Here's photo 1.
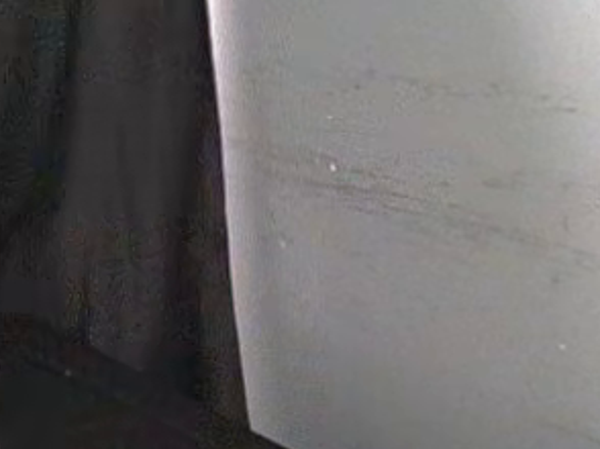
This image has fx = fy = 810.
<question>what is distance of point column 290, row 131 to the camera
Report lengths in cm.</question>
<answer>That's 100.9 cm.</answer>
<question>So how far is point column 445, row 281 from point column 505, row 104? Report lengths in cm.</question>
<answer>Approximately 20.0 cm.</answer>
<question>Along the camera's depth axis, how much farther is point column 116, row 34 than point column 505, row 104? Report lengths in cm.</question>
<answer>Looks like 20.4 cm.</answer>
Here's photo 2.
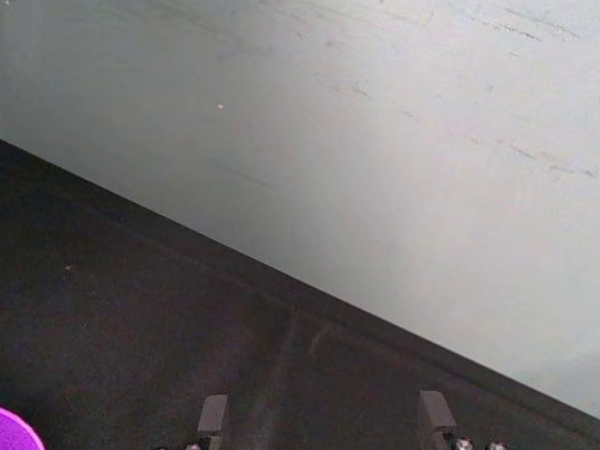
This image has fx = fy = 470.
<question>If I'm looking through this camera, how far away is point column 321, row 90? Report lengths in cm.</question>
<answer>It's about 65.2 cm away.</answer>
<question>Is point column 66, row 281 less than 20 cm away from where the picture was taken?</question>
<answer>no</answer>
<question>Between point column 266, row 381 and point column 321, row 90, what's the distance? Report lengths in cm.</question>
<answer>Around 45.2 cm.</answer>
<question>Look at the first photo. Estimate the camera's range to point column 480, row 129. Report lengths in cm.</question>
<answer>About 81.9 cm from the camera.</answer>
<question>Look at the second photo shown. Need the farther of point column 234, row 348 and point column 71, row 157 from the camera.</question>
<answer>point column 71, row 157</answer>
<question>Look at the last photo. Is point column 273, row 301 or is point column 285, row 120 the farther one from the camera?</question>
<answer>Point column 285, row 120 is more distant.</answer>
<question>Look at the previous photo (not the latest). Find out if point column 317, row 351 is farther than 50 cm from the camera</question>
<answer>yes</answer>
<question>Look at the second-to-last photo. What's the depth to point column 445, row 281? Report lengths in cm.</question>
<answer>87.8 cm, roughly.</answer>
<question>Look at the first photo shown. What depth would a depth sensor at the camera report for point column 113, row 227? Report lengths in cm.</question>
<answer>Approximately 105.5 cm.</answer>
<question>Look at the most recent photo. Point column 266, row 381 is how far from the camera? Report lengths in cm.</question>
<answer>It's roughly 30.8 cm from the lens.</answer>
